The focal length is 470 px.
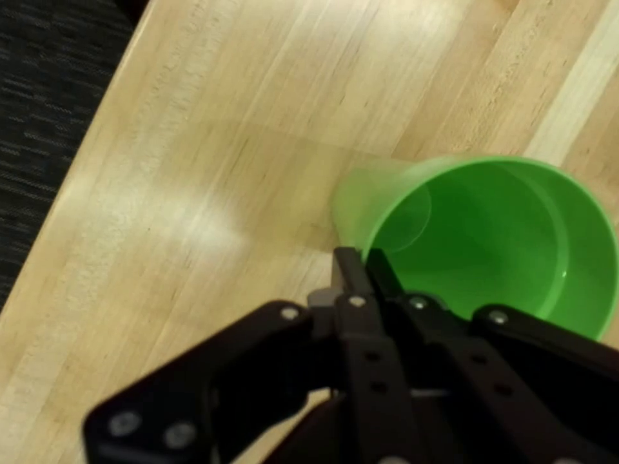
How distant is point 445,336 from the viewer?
0.357 feet

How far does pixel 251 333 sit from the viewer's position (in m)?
0.109

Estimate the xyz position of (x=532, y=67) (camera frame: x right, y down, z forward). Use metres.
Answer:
(0.145, -0.107, 0.320)

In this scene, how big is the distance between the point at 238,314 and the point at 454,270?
0.144 m

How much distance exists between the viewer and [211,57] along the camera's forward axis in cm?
29.6

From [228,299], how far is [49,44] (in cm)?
113.4

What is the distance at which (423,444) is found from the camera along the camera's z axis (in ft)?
0.240

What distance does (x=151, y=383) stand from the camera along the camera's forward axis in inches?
3.57

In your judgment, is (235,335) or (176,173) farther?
(176,173)

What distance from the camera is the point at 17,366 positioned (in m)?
0.307

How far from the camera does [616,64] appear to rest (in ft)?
1.068

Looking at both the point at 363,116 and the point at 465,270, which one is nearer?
the point at 465,270

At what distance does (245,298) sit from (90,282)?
103mm

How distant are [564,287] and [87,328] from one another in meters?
0.278

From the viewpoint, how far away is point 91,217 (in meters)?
0.300

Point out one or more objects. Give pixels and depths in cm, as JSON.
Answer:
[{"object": "green cup", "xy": [484, 238], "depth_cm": 24.4}]

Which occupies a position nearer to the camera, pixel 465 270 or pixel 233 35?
pixel 465 270

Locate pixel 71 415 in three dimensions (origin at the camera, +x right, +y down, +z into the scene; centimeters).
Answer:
(-16.4, 12.6, 31.5)
